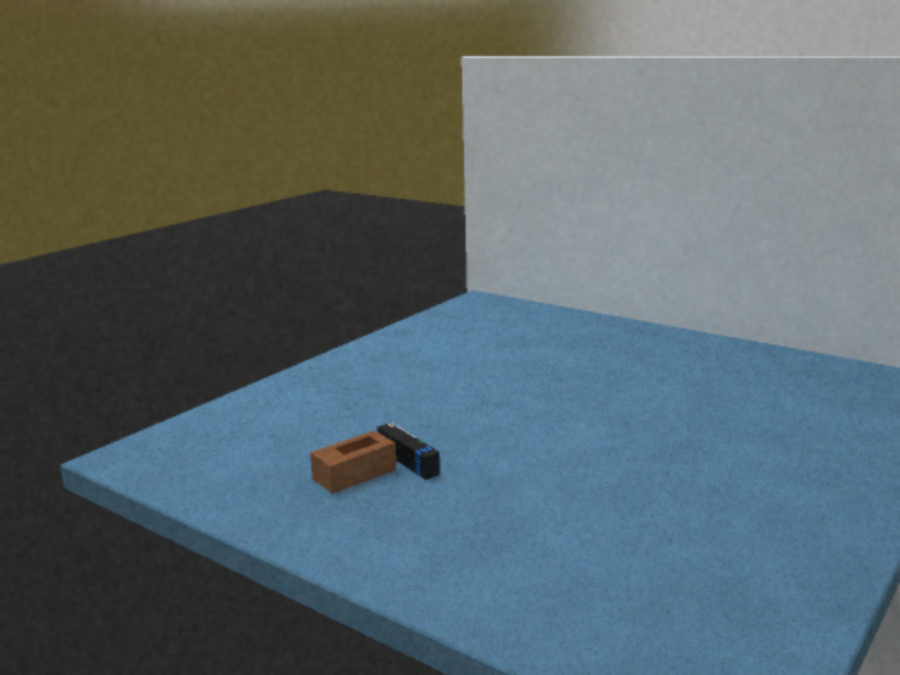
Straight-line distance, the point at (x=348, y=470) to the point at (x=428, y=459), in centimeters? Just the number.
7.7

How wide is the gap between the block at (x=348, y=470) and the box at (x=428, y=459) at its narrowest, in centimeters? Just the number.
0.9

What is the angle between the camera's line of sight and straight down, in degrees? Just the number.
70

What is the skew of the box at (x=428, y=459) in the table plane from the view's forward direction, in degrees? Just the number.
35

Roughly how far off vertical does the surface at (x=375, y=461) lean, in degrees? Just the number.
1

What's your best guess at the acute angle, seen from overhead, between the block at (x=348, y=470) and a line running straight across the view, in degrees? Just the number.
38

